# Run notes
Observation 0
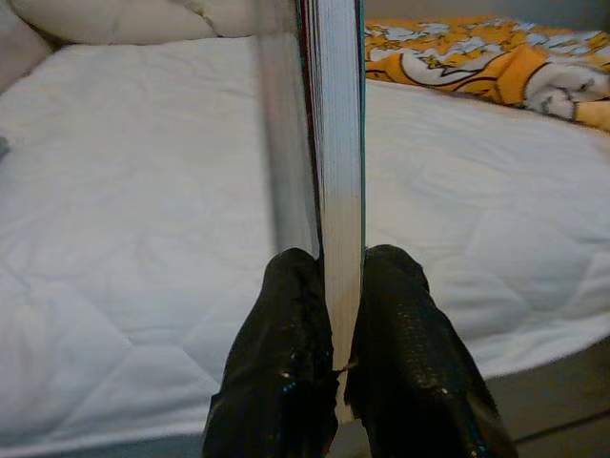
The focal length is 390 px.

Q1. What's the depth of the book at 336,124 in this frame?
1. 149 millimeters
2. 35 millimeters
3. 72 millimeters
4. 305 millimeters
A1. 3. 72 millimeters

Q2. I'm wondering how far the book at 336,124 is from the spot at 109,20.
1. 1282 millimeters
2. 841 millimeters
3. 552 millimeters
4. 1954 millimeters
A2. 1. 1282 millimeters

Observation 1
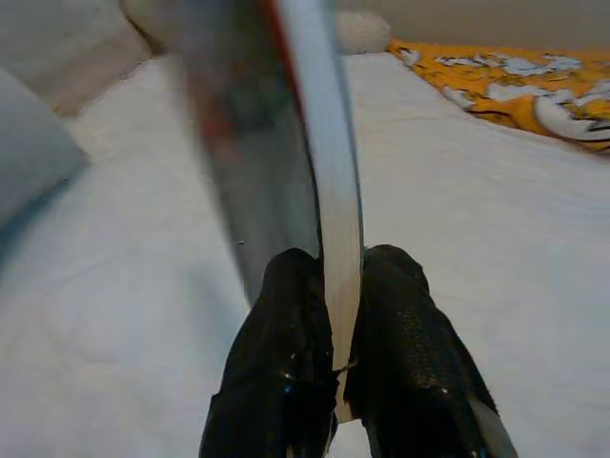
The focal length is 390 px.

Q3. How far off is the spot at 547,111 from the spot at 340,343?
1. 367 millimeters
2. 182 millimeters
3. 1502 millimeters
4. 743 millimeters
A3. 4. 743 millimeters

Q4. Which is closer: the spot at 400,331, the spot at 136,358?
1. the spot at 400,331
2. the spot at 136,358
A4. 1. the spot at 400,331

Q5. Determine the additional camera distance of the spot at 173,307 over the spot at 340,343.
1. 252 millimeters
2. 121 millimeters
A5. 1. 252 millimeters

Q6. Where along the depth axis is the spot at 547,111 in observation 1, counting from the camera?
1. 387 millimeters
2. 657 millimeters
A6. 2. 657 millimeters

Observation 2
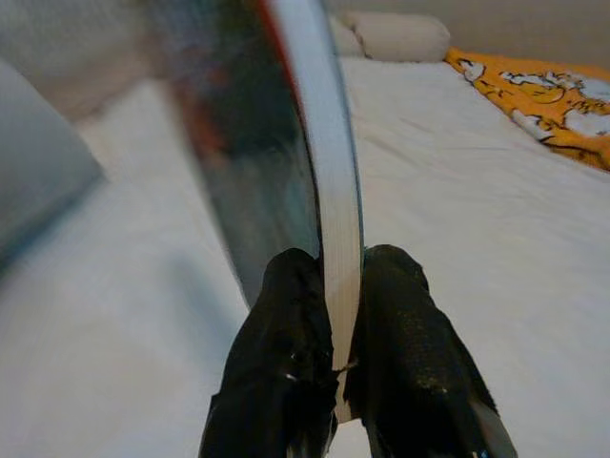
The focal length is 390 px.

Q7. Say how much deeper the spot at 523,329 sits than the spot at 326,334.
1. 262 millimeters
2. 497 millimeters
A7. 1. 262 millimeters

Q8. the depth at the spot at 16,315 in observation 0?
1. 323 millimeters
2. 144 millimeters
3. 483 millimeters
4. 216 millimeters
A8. 1. 323 millimeters

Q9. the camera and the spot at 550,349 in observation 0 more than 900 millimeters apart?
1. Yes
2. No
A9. 2. No

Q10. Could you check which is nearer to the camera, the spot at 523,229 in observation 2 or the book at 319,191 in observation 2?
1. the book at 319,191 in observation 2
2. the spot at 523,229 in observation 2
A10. 1. the book at 319,191 in observation 2

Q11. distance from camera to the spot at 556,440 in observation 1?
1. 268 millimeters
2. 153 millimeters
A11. 1. 268 millimeters

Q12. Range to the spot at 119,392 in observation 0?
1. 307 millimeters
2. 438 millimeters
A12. 1. 307 millimeters

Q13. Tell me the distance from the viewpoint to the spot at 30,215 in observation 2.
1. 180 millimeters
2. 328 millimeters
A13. 2. 328 millimeters

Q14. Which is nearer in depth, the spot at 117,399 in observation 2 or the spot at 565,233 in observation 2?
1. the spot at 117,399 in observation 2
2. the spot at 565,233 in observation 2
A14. 1. the spot at 117,399 in observation 2

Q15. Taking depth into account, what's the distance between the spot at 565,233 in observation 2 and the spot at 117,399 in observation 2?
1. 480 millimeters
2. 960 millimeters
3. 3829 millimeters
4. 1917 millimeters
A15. 1. 480 millimeters

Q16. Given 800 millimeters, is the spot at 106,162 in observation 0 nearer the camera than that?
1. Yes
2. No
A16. 1. Yes

